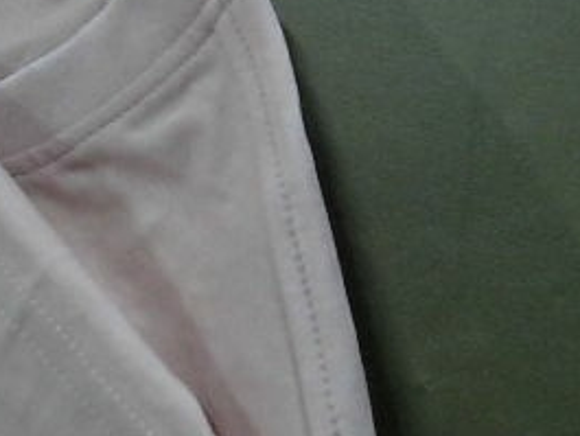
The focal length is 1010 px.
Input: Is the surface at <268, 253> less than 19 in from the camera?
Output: yes
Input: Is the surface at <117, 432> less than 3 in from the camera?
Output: no
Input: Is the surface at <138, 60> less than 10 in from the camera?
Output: yes
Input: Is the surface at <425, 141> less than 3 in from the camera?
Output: no
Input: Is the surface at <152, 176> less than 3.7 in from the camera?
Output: no
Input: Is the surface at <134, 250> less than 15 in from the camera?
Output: yes
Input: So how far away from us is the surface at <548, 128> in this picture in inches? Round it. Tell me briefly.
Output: Close to 8 in.
